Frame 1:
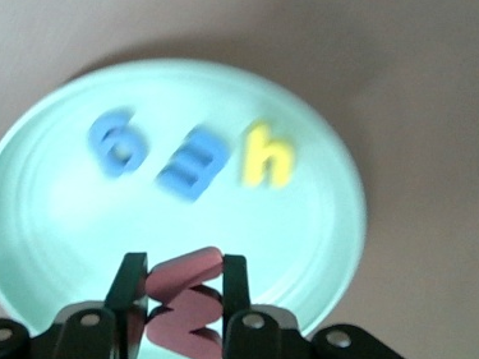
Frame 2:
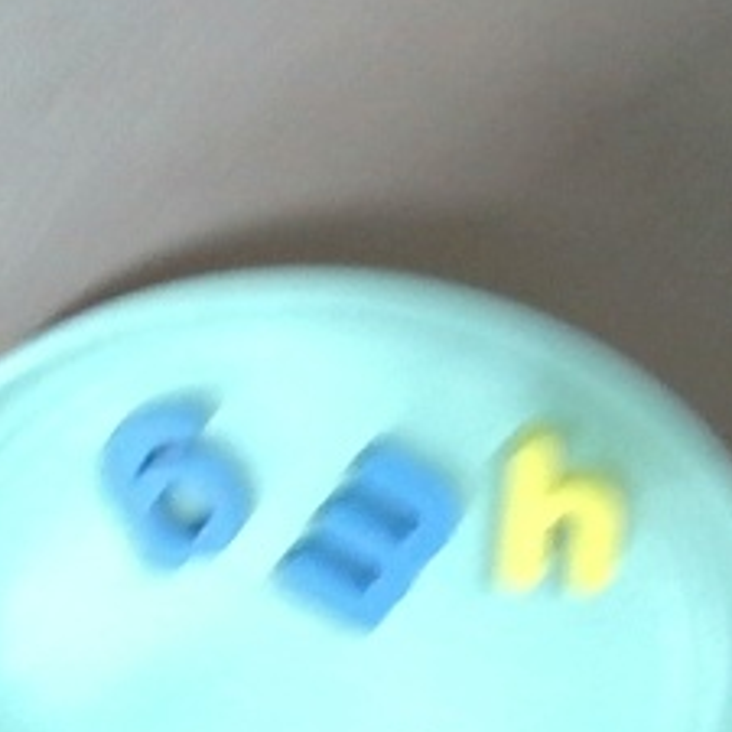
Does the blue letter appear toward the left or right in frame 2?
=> Left
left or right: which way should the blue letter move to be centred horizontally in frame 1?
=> Right
